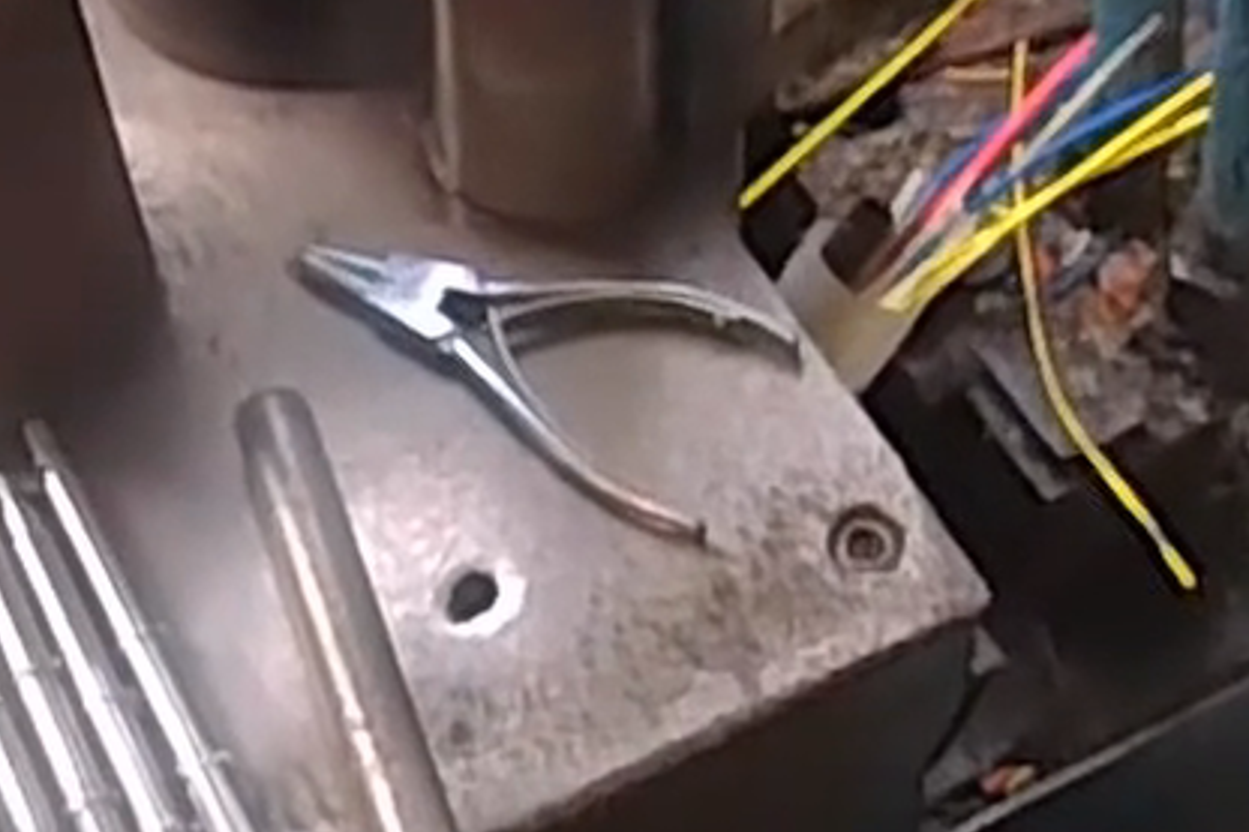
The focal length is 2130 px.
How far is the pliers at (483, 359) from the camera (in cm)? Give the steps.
Edge pixels: (294, 264), (799, 366)
Physical span parallel to the image plane ~ 14.1 cm
Span in pixels = sqrt((799 - 294)**2 + (366 - 264)**2) = 515 px
Distance from the camera = focal length * physical span / span in pixels = 2130 * 14.1 / 515 = 58.3 cm
